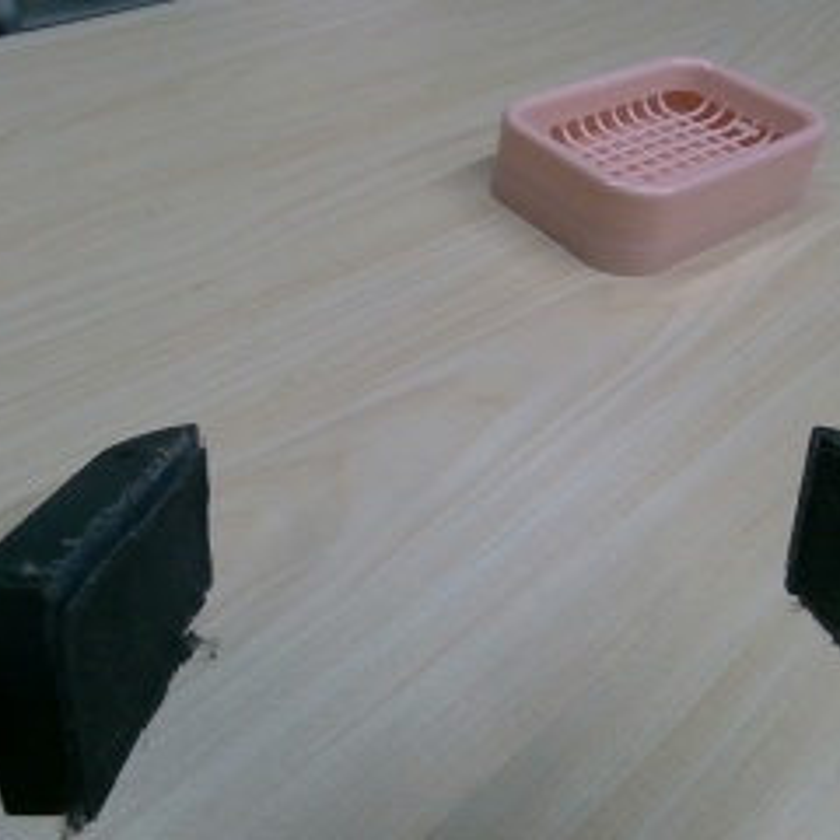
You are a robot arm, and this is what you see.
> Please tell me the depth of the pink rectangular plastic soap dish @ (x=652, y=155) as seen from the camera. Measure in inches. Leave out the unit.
12.1
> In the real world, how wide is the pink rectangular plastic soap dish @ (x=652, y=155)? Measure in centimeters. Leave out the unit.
13.1
